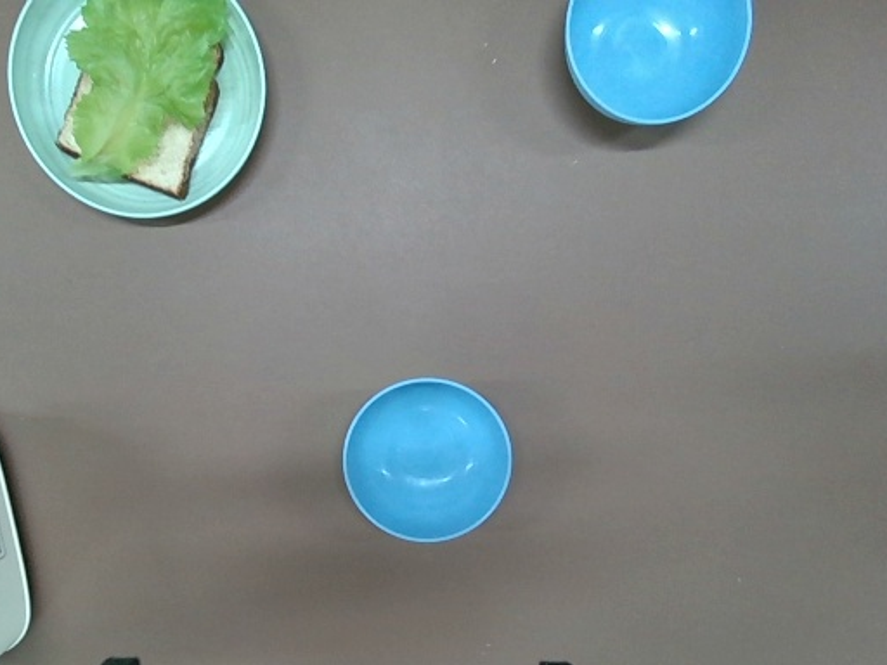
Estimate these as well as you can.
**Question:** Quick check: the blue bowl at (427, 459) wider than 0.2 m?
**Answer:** no

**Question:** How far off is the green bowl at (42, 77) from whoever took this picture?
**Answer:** about 0.525 m

